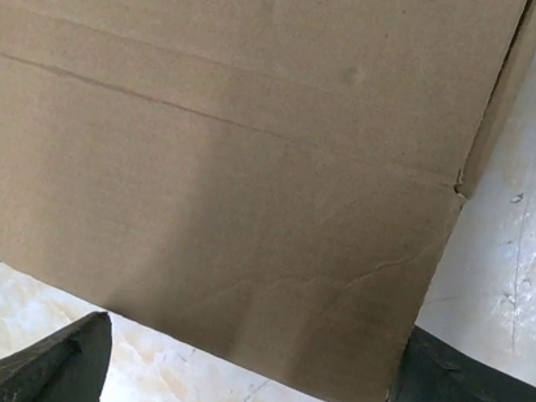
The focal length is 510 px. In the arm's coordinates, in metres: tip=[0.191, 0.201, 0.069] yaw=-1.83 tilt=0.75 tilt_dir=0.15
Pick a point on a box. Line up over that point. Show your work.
Box: pixel (224, 141)
Spot straight below the gripper: (240, 331)
Offset right in the image ≈ 0.000 m
Offset up in the image ≈ 0.053 m
Image right, in the arm's axes = (cos(yaw), sin(yaw)) = (cos(-1.83), sin(-1.83)) = (-0.256, -0.967)
Image up, in the arm's axes = (-sin(yaw), cos(yaw)) = (0.967, -0.256)
Move = offset right × image right + offset up × image up = 0.000 × (-0.256, -0.967) + 0.053 × (0.967, -0.256) = (0.051, -0.014) m
Goal = tip + move = (0.191, 0.201) + (0.051, -0.014) = (0.242, 0.187) m
Length of the move = √(0.051² + (-0.014)²) = 0.053 m
Already lined up (within 0.02 m)? 0.053 ≥ 0.02, so no
